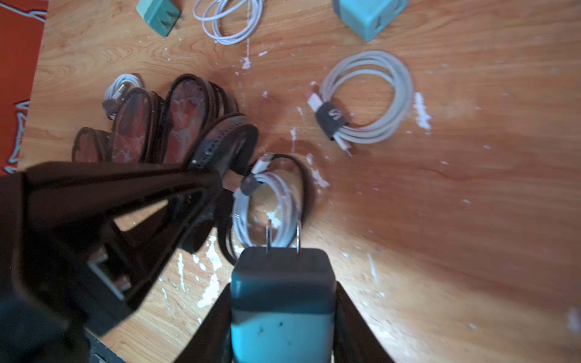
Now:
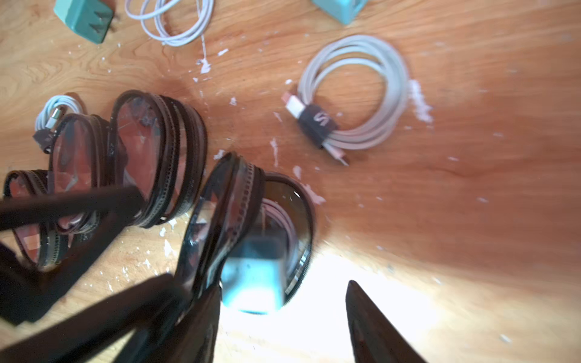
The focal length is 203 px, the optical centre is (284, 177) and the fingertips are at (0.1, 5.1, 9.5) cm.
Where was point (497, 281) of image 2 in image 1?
[471, 274]
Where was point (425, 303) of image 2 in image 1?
[404, 285]
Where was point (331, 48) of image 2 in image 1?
[351, 59]
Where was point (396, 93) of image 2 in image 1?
[402, 101]
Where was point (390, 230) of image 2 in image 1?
[382, 218]
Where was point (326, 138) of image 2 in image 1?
[337, 131]
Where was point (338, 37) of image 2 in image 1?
[359, 50]
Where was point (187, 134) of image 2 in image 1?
[225, 115]
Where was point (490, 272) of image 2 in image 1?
[466, 265]
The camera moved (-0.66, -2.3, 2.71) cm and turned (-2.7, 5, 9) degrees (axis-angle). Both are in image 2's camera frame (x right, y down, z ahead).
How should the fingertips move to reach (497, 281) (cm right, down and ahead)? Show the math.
Match in image 1: (471, 274)
Lens distortion: small
Without the rotation = (471, 274) rotated by (2.7, -5, -9) degrees = (449, 230)
Parallax in y = 230 - 281 = -51 px
Pixels from centre = 230 - 177 = 53 px
Depth = (focal length * move down - pixels from centre * move ahead) / parallax = (203 * (-2.3) - 53 * 2.71) / (-51) = (-466.9 - 143.63) / (-51) = -610.53 / (-51) = 12.0 cm
Right of the camera ≈ 12.6 cm
Down from the camera ≈ 5.8 cm
Offset = (right, down, depth) - fingertips = (12.6, 5.8, 12.0) - (0.1, 5.1, 9.5) = (12.5, 0.7, 2.5) cm
Would closing now pinch that exact spot? no
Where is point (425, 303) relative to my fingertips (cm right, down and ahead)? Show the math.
Match in image 1: (404, 285)
Lens distortion: small
Without the rotation = (404, 285) rotated by (2.7, -5, -9) degrees = (392, 251)
Parallax in y = 251 - 303 = -52 px
Pixels from centre = 251 - 177 = 74 px
Depth = (focal length * move down - pixels from centre * move ahead) / parallax = (203 * (-2.3) - 74 * 2.71) / (-52) = (-466.9 - 200.54) / (-52) = -667.44 / (-52) = 12.8 cm
Right of the camera ≈ 8.9 cm
Down from the camera ≈ 7.5 cm
Offset = (right, down, depth) - fingertips = (8.9, 7.5, 12.8) - (0.1, 5.1, 9.5) = (8.8, 2.4, 3.3) cm
Would closing now pinch that exact spot? no
